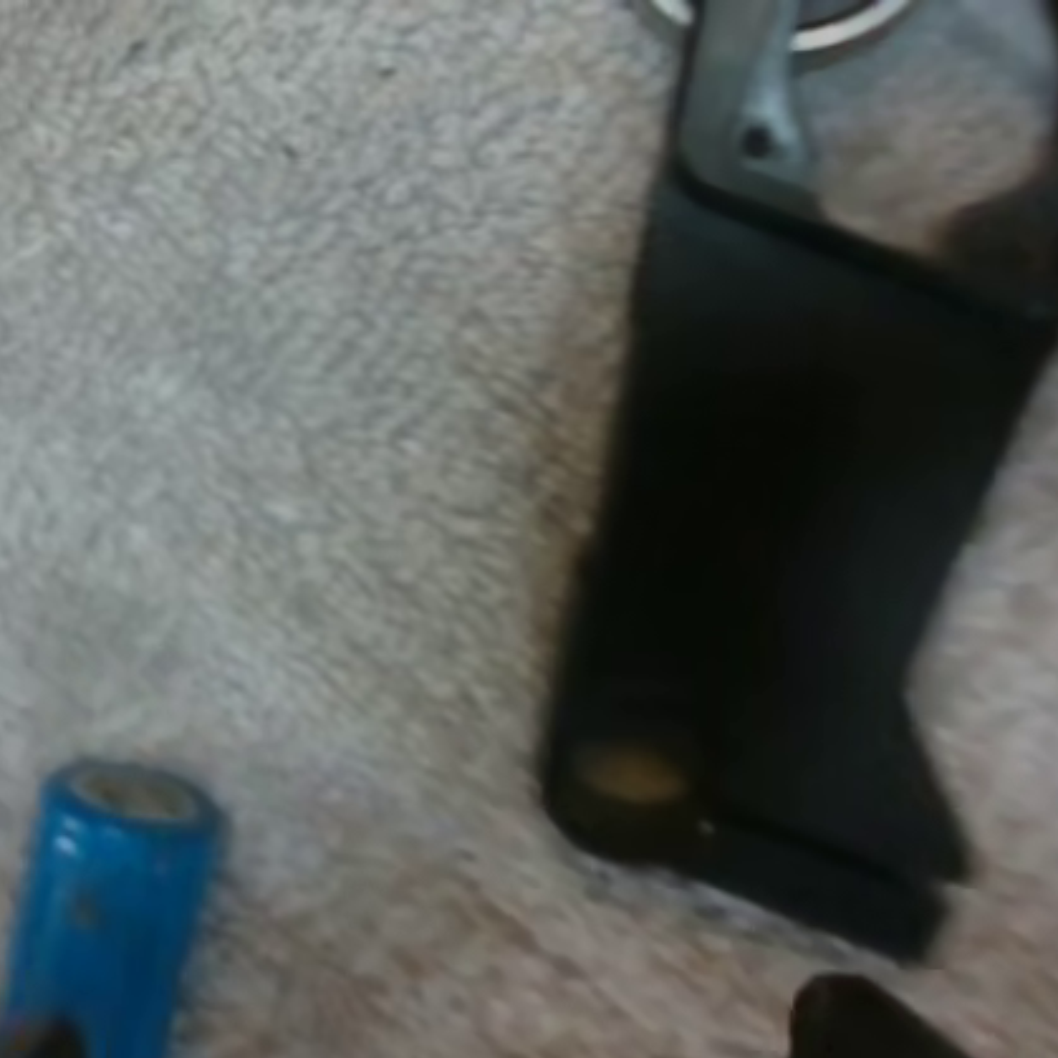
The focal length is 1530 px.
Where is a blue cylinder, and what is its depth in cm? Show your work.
Location: (127, 834)
Opposite edges: (12, 961), (176, 1001)
Span in pixels = √((176 − 12)² + (1001 − 961)²) = 169 px
True span ≈ 1.7 cm
Depth = focal length × true span / span in pixels = 1530 × 1.7 / 169 = 15.4 cm
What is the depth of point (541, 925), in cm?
15.7
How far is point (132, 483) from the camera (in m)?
0.153
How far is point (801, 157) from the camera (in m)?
0.125
